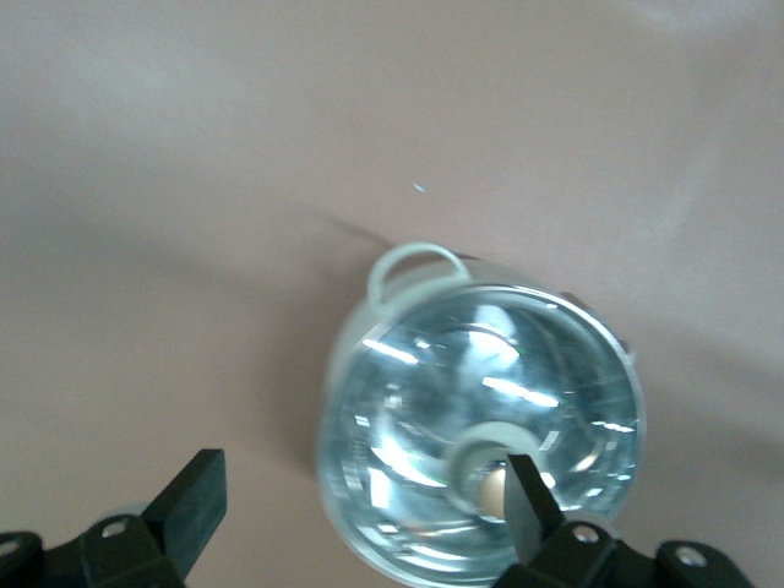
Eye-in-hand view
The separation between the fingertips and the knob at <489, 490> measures 6.1 inches.
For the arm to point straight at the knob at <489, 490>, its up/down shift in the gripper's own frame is 2.6 inches down.
